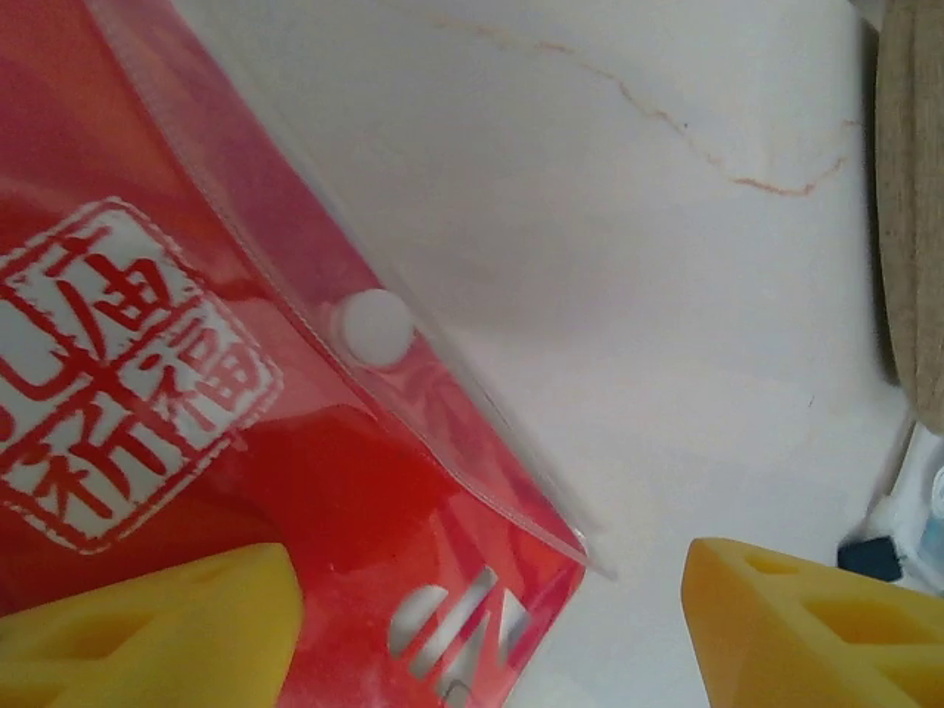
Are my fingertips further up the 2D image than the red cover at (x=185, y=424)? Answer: No.
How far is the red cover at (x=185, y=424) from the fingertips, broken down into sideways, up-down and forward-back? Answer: Head 4.2cm left, 2.7cm up and 0.1cm back.
